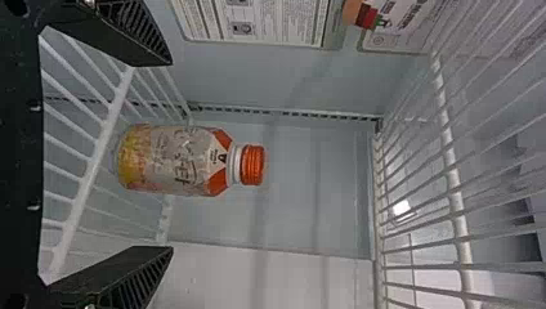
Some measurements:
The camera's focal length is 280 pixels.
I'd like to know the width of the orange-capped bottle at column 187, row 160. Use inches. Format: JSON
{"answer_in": 2.4}
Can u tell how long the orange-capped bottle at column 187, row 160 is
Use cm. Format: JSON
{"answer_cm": 12.6}
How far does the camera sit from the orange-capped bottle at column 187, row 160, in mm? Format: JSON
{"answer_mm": 237}
